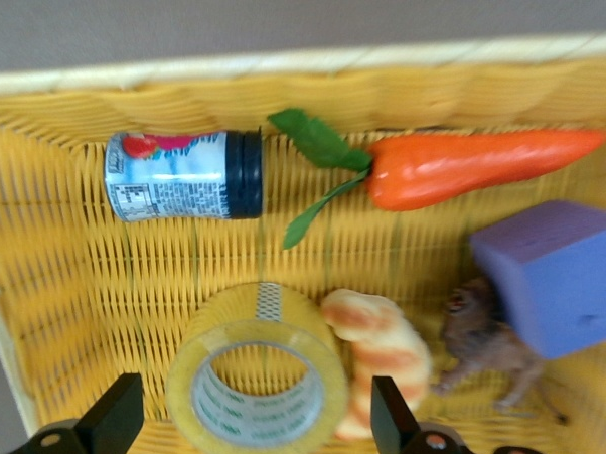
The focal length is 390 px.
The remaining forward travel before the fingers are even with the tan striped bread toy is 7.7 cm.
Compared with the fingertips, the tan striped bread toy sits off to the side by 7.5 cm to the right.
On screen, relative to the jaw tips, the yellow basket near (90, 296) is higher.
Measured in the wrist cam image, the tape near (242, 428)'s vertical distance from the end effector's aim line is 7.6 cm down.
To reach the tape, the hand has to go left.
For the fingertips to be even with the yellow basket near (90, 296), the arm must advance 10.5 cm.
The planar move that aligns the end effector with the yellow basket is 12.3 cm to the left and 1.1 cm up.
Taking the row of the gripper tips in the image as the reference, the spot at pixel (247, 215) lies above it.
